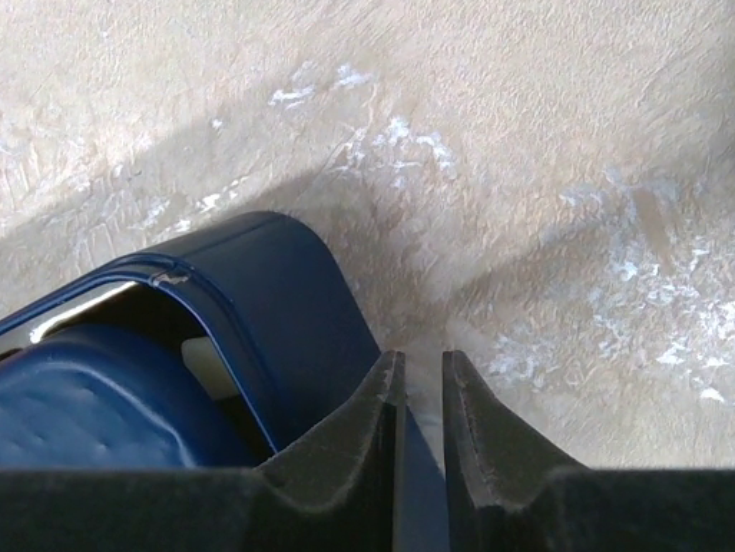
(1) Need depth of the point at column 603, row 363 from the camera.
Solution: About 6.3 inches.
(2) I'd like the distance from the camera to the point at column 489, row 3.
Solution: About 5.8 inches.
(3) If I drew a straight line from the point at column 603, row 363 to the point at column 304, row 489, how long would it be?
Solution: About 4.5 inches.
